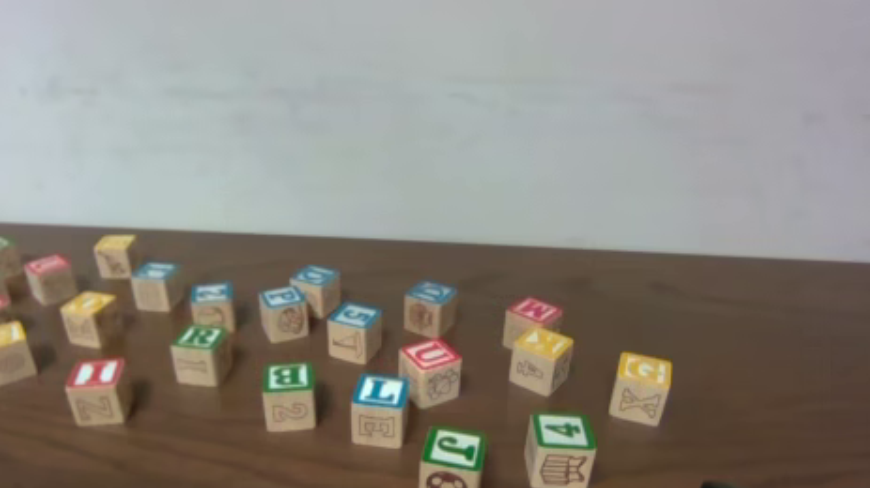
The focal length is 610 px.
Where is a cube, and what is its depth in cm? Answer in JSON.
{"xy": [453, 451], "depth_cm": 31.3}
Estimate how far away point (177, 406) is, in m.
0.395
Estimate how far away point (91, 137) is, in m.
0.620
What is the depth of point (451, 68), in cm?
53.9
